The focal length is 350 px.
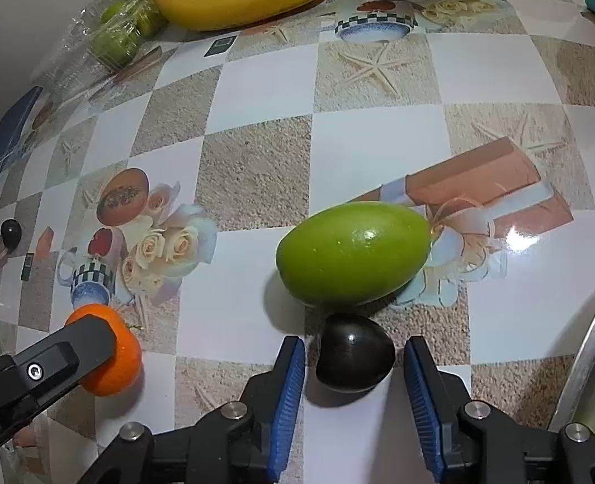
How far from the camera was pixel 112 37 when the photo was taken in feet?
0.822

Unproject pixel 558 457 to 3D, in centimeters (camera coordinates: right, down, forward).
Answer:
(5.9, 5.1, 5.1)

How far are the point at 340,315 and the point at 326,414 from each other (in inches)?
1.70

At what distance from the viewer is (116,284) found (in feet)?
0.605

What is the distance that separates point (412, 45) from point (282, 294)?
15.8 cm

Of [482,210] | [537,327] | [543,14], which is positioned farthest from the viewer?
[543,14]

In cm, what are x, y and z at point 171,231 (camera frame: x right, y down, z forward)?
(-7.0, -0.6, 18.1)

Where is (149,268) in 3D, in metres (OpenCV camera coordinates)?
(-0.083, 0.013, 0.179)

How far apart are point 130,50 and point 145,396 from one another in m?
0.300

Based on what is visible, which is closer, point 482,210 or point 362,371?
point 362,371

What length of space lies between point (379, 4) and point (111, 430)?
0.320 m

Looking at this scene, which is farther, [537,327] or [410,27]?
[410,27]

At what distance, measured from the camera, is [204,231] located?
173 millimetres

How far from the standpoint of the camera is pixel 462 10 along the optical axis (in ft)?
0.561

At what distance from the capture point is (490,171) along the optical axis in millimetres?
133

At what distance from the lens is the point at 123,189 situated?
0.685 feet

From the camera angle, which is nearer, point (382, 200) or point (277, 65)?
point (382, 200)

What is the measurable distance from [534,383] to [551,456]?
5.7 cm

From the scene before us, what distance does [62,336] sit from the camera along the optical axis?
3.91 inches

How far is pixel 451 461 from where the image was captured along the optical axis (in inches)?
2.33

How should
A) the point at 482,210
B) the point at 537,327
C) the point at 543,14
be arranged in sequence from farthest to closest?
1. the point at 543,14
2. the point at 482,210
3. the point at 537,327

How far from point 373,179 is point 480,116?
0.208 feet

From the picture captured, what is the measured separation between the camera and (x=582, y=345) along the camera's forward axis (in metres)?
0.074
